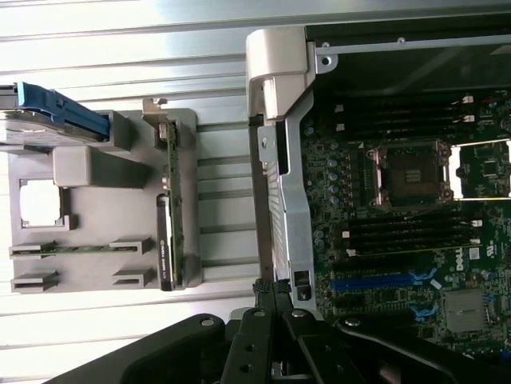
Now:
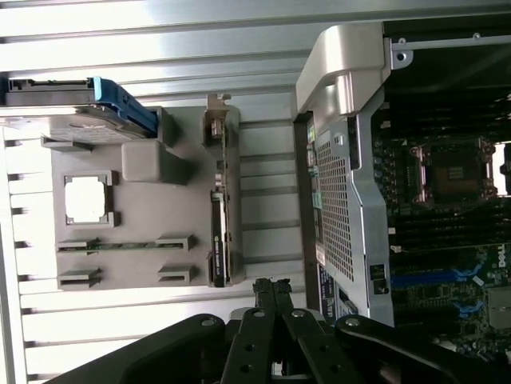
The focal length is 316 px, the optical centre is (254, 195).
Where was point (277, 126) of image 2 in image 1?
[236, 128]
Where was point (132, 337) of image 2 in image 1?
[91, 340]
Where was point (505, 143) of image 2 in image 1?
[461, 146]
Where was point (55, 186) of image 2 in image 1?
[11, 189]
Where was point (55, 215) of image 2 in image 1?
[11, 218]
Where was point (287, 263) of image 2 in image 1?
[244, 266]
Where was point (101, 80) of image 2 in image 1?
[25, 85]
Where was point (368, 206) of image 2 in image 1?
[292, 211]
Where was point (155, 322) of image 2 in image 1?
[113, 325]
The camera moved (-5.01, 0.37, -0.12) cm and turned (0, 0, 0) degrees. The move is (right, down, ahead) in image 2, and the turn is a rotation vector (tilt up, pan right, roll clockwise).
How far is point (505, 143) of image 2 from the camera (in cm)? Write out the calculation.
Same point in image 1: (461, 146)
Lens distortion: small
With the camera's turn undone = (461, 146) rotated by (0, 0, 0) degrees = (461, 146)
Disparity in x = 461 − 505 = -44 px
Pixels from centre = 461 − 254 = 207 px
Depth = (focal length × move right − pixels from centre × move ahead) ÷ disparity = (316 × (-5.01) − 207 × (-0.12)) ÷ (-44) = (-1583.16 − (-24.84)) ÷ (-44) = -1558.32 ÷ (-44) = 35.4 cm
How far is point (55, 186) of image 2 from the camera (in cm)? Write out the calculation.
Same point in image 1: (11, 189)
Lens distortion: small
With the camera's turn undone = (11, 189) rotated by (0, 0, 0) degrees = (11, 189)
Disparity in x = 11 − 55 = -44 px
Pixels from centre = 11 − 254 = -243 px
Depth = (focal length × move right − pixels from centre × move ahead) ÷ disparity = (316 × (-5.01) − (-243) × (-0.12)) ÷ (-44) = (-1583.16 − 29.16) ÷ (-44) = -1612.32 ÷ (-44) = 36.6 cm
